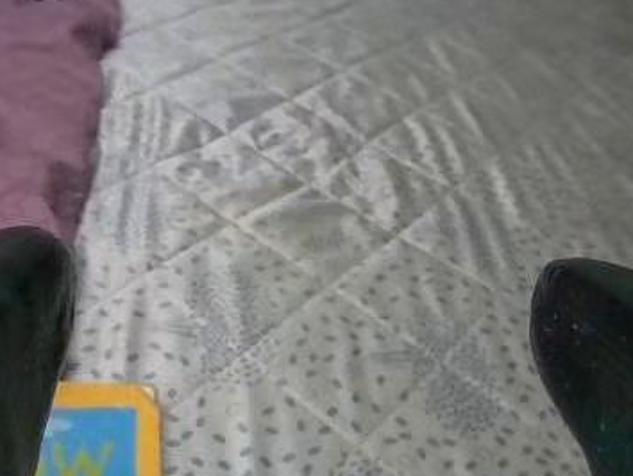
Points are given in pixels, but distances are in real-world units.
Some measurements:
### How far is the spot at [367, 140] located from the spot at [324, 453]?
About 35.0 centimetres.

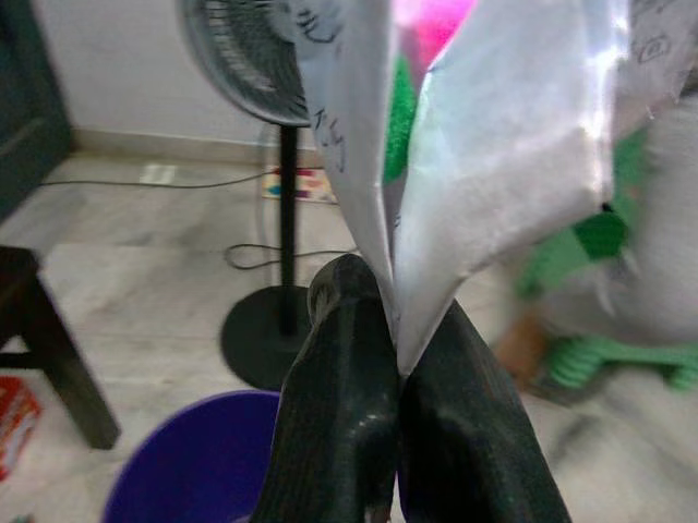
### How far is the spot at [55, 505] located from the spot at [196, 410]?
About 41.3 centimetres.

